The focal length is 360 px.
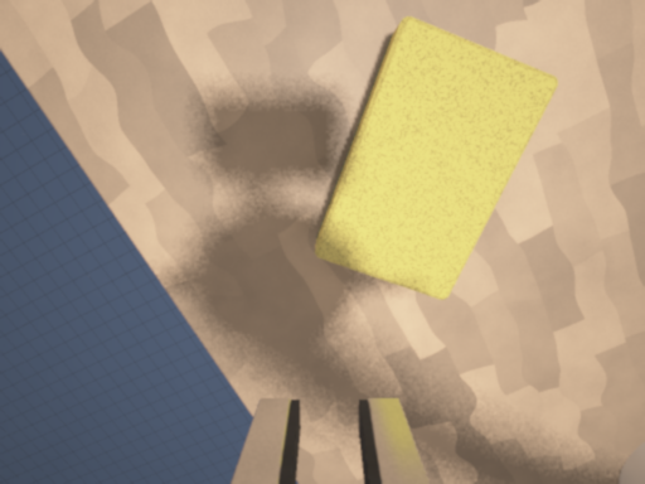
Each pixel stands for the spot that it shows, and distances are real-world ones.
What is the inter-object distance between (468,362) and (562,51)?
17.7 cm

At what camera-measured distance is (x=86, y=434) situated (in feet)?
4.615

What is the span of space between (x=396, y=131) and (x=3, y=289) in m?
1.553

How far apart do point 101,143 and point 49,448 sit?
179.9 cm

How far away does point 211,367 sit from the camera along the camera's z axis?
1301mm

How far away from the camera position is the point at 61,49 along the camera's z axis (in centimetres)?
17.6

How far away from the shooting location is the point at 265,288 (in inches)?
8.40

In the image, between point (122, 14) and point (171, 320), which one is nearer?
point (122, 14)

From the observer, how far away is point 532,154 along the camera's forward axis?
18.7 cm

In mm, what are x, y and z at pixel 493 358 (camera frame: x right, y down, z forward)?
(107, 73, 225)

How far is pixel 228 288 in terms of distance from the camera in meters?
0.214

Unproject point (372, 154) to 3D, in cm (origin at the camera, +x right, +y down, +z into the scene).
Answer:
(2.2, -4.0, 16.3)

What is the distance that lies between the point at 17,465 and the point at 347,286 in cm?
198.0

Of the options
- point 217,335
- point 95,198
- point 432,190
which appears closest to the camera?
point 432,190

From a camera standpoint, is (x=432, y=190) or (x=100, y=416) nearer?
(x=432, y=190)

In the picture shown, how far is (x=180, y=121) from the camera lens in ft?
0.609

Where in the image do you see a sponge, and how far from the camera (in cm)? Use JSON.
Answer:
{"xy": [430, 158], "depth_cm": 16.3}

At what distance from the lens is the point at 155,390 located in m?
1.336
